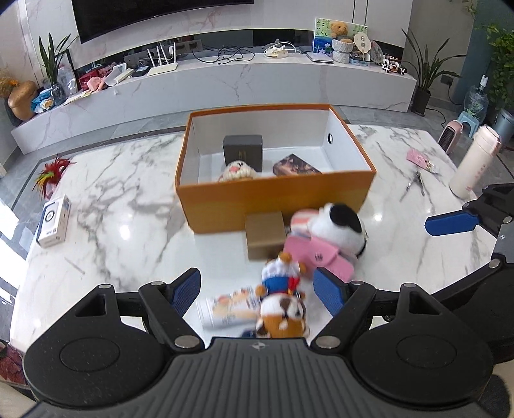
How wide does the hand have to open to take the brown box at [265, 228]?
(a) 10.6 centimetres
(b) 5.7 centimetres
(c) 36.3 centimetres
(d) 19.6 centimetres
Answer: b
Give me the range from the camera to the orange box at [313, 132].
(a) 21.8 centimetres
(b) 33.2 centimetres
(c) 50.6 centimetres
Answer: c
How long would a straight line from the white carton at [54, 208] to the small plush at [282, 312] be?
(a) 10.4 centimetres
(b) 53.3 centimetres
(c) 17.9 centimetres
(d) 30.9 centimetres
Answer: b
From this vantage point, how far off is the dark grey box at [245, 148]?
(a) 22.6 centimetres
(b) 43.8 centimetres
Answer: b
